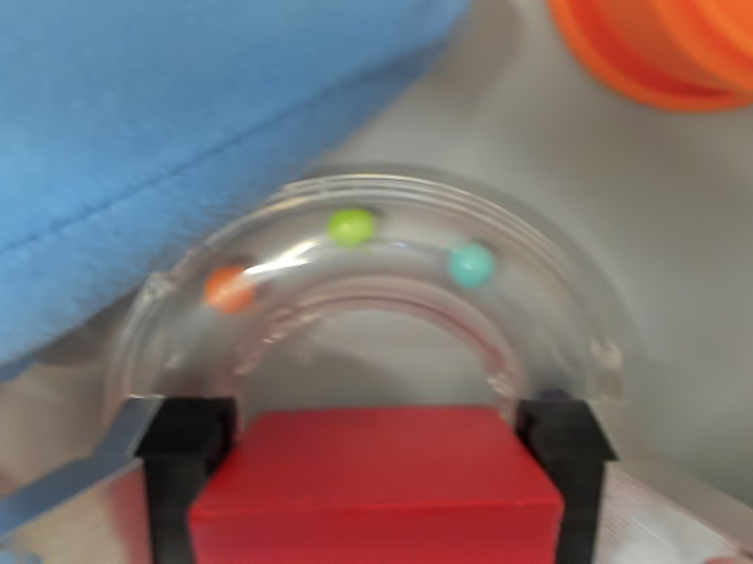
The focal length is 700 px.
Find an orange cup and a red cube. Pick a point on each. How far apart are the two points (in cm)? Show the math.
Orange cup: at (696, 4), depth ≈ 7.8 cm
Red cube: at (402, 484), depth ≈ 9.2 cm
Difference in the image plane ≈ 6.7 cm
Depth difference = 9.2 - 7.8 = 1.4 cm
Distance = √(difference in the image plane² + depth difference²) = √(6.7² + 1.4²) = 6.8 cm
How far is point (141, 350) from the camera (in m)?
0.120
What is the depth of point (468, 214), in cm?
11.5
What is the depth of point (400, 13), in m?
0.090
